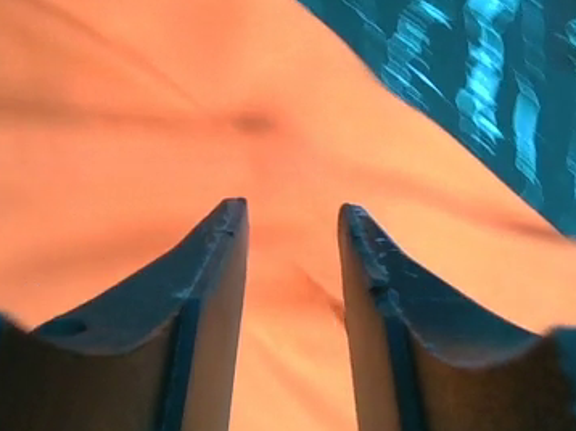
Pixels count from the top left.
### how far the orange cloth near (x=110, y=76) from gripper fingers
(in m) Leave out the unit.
0.118

